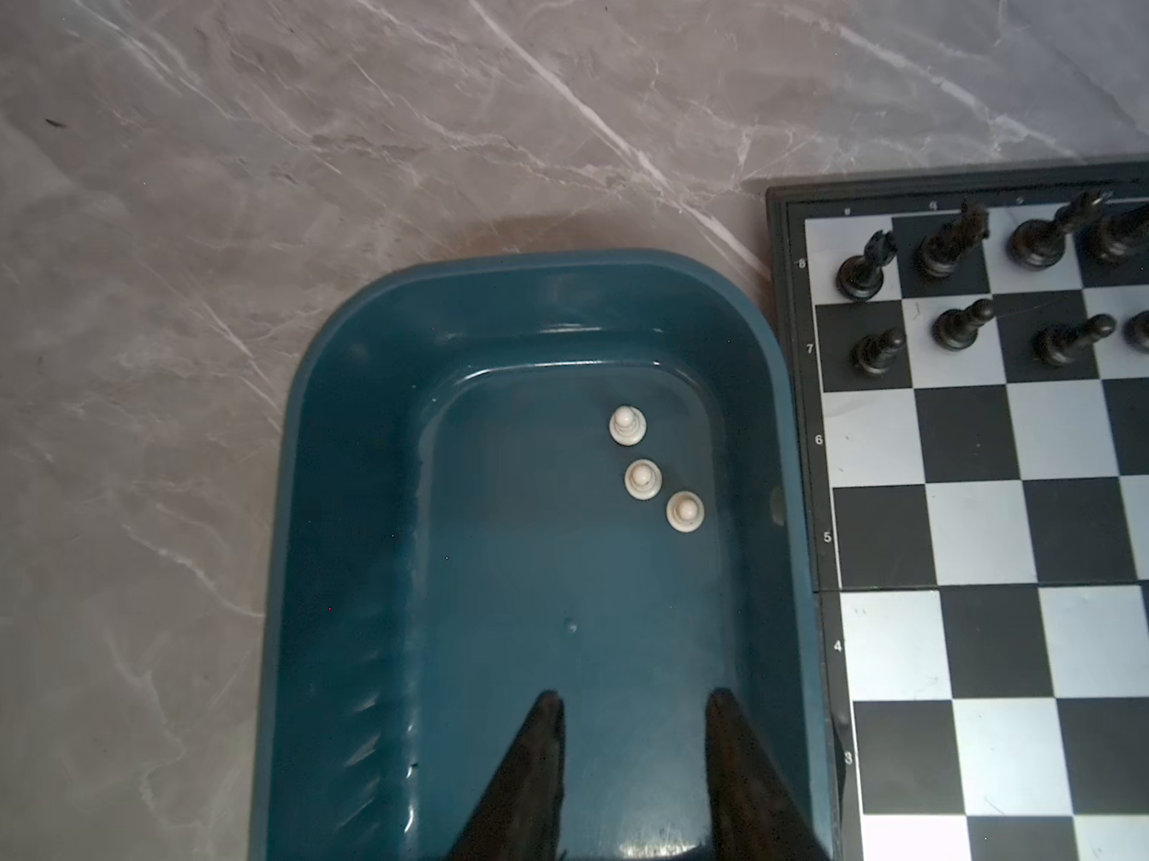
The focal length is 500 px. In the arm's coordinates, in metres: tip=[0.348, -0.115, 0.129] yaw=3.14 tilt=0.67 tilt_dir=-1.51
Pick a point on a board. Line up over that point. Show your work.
Board: pixel (1090, 534)
Spot straight below the gripper: (644, 627)
Error right in the picture ≈ 0.167 m
Error up in the picture ≈ 0.033 m
Picture right, in the arm's axes = (cos(yaw), sin(yaw)) = (cos(3.14), sin(3.14)) = (-1.000, 0.002)
Picture up, in the arm's axes = (-sin(yaw), cos(yaw)) = (-0.002, -1.000)
Move = error right · picture right + error up · picture up = 0.167 · (-1.000, 0.002) + 0.033 · (-0.002, -1.000) = (-0.167, -0.033) m
Target = tip + move = (0.348, -0.115) + (-0.167, -0.033) = (0.181, -0.148) m
Distance to move = √((-0.167)² + (-0.033)²) = 0.170 m
Lined up already (within 0.02 m)? 0.170 ≥ 0.02, so no
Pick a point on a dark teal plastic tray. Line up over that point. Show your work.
Dark teal plastic tray: pixel (477, 578)
Spot straight below the gripper: (644, 627)
Error right in the picture ≈ -0.071 m
Error up in the picture ≈ 0.019 m
Picture right, in the arm's axes = (cos(yaw), sin(yaw)) = (cos(3.14), sin(3.14)) = (-1.000, 0.002)
Picture up, in the arm's axes = (-sin(yaw), cos(yaw)) = (-0.002, -1.000)
Move = error right · picture right + error up · picture up = -0.071 · (-1.000, 0.002) + 0.019 · (-0.002, -1.000) = (0.071, -0.019) m
Target = tip + move = (0.348, -0.115) + (0.071, -0.019) = (0.419, -0.134) m
Distance to move = √(0.071² + (-0.019)²) = 0.073 m
Lined up already (within 0.02 m)? 0.073 ≥ 0.02, so no
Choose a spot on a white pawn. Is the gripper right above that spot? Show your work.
White pawn: pixel (640, 478)
Spot straight below the gripper: (644, 627)
Error right in the picture ≈ -0.001 m
Error up in the picture ≈ 0.057 m
Picture right, in the arm's axes = (cos(yaw), sin(yaw)) = (cos(3.14), sin(3.14)) = (-1.000, 0.002)
Picture up, in the arm's axes = (-sin(yaw), cos(yaw)) = (-0.002, -1.000)
Move = error right · picture right + error up · picture up = -0.001 · (-1.000, 0.002) + 0.057 · (-0.002, -1.000) = (0.001, -0.057) m
Target = tip + move = (0.348, -0.115) + (0.001, -0.057) = (0.349, -0.172) m
Distance to move = √(0.001² + (-0.057)²) = 0.057 m
Lined up (within 0.02 m)? 0.057 ≥ 0.02, so no
